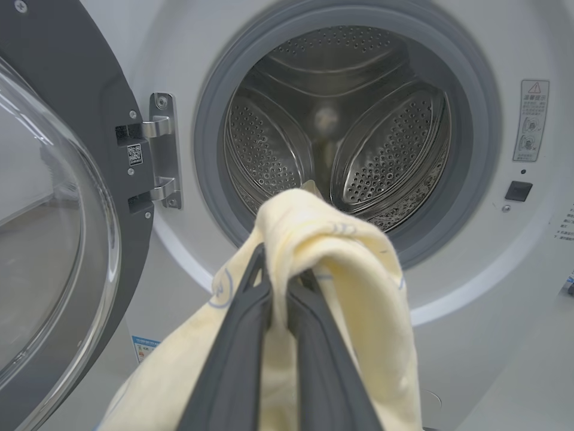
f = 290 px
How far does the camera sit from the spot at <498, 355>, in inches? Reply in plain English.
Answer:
The spot at <498, 355> sits about 16.5 inches away.
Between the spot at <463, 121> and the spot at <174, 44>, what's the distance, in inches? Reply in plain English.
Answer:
Best guess: 11.2 inches.
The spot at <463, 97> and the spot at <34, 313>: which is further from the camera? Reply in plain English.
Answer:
The spot at <463, 97>.
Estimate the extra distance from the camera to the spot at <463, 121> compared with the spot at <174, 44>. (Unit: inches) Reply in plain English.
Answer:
Close to 1.8 inches.
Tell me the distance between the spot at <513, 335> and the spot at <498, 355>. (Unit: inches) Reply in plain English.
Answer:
Just about 1.7 inches.
